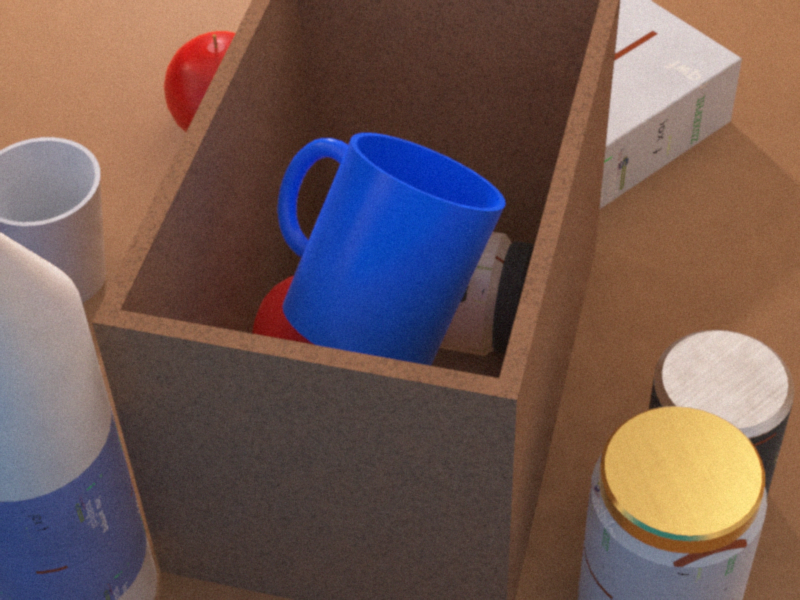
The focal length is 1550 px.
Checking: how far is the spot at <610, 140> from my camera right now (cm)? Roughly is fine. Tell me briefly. Close to 102cm.
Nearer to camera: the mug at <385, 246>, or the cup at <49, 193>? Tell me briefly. Looks like the mug.
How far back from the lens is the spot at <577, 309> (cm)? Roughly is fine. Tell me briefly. Roughly 96cm from the viewpoint.
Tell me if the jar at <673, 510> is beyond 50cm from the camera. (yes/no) Yes
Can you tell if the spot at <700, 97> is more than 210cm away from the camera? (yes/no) No
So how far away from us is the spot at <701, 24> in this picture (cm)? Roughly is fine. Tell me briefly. Estimated at 119cm.
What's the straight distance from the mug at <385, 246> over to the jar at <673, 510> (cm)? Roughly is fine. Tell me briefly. My estimate is 19cm.
